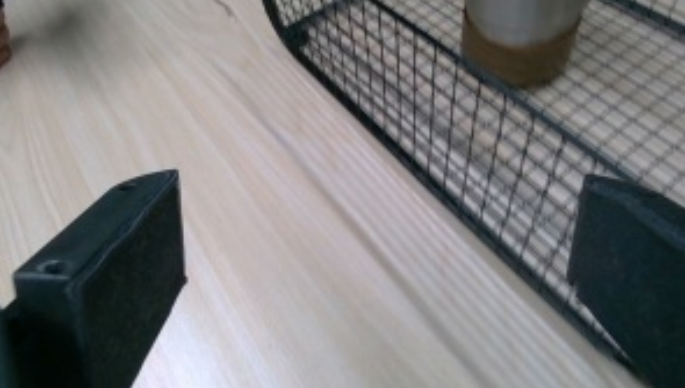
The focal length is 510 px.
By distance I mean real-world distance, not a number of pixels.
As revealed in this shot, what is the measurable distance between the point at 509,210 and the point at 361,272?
85 millimetres

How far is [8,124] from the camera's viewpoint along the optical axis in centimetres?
36.7

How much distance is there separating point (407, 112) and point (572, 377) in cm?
17.3

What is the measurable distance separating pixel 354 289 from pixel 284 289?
0.119 ft

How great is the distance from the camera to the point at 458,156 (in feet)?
0.979

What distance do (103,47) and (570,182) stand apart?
14.38 inches

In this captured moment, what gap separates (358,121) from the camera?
32.4 centimetres

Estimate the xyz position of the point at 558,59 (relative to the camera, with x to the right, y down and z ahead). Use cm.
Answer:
(13.0, -8.1, 30.3)

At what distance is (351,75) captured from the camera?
1.140ft

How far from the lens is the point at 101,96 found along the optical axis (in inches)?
14.62

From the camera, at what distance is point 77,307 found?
62 mm

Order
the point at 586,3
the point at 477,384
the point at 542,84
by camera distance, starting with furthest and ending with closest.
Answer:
the point at 542,84, the point at 586,3, the point at 477,384

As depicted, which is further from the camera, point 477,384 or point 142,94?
point 142,94

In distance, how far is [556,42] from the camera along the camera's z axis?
289 mm

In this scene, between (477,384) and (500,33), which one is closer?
(477,384)

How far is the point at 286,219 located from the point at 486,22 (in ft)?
0.525

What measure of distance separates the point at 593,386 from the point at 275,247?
16.4 centimetres

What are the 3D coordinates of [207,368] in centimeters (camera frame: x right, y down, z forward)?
(-6.5, 8.4, 24.8)

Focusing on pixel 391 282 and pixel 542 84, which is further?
pixel 542 84

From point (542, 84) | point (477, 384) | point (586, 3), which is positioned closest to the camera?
point (477, 384)

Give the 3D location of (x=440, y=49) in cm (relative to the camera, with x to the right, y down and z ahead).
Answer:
(4.1, -6.0, 20.9)

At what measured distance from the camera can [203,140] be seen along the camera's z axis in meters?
0.332

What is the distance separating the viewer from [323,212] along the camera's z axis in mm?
290
